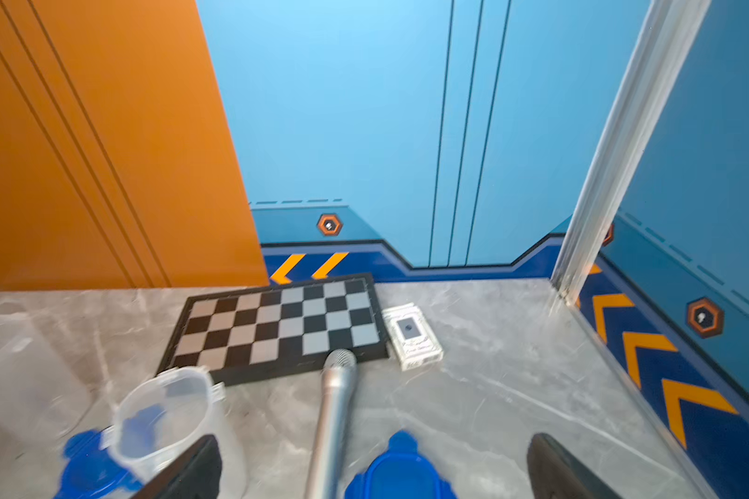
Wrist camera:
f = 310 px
To point the jaws dead-on at the lid at pixel x=400, y=493, how much should they move horizontally and vertically in the gripper's own frame? Answer in meters.
=> right 0.026m, down 0.248m
how far forward must the claw go to be level with the lid at pixel x=400, y=493
Answer in meters.
=> 0.132m
